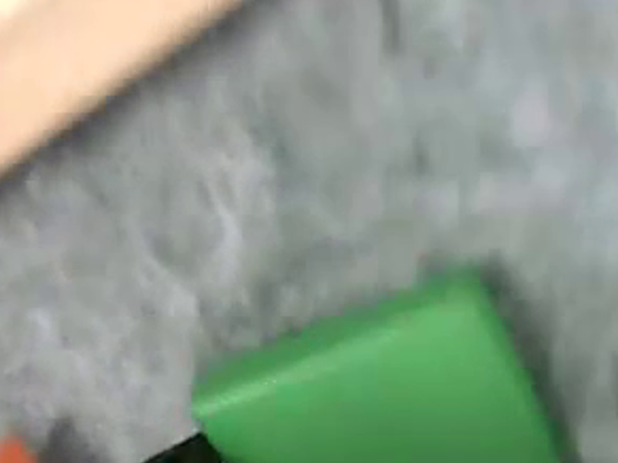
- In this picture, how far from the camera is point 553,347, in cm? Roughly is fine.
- Roughly 11 cm from the viewpoint.
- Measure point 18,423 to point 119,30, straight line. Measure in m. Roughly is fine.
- Straight line: 0.06 m.
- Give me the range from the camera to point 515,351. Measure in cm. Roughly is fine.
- Approximately 10 cm.
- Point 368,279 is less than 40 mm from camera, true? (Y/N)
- N
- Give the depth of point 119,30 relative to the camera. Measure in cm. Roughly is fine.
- Estimated at 9 cm.
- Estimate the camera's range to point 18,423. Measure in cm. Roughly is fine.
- I'd say 12 cm.
